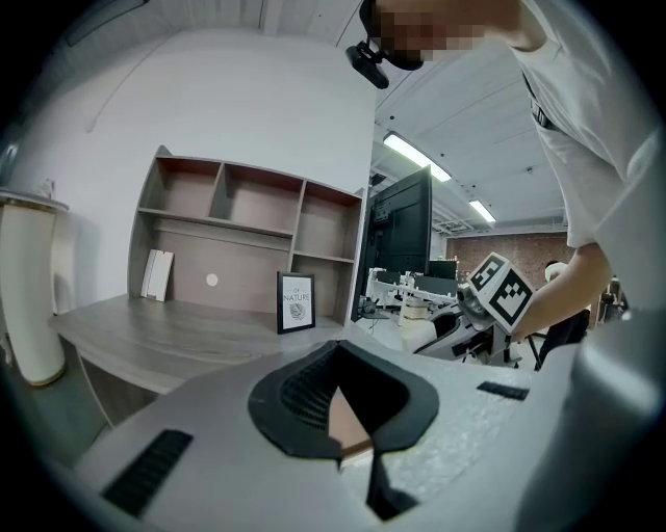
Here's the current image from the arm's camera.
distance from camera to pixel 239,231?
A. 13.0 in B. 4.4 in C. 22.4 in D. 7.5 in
C. 22.4 in
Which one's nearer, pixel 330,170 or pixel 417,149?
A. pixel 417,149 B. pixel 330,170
B. pixel 330,170
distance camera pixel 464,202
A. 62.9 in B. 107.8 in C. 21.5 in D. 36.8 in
B. 107.8 in
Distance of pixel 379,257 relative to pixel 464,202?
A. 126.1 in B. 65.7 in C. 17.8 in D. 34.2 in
A. 126.1 in
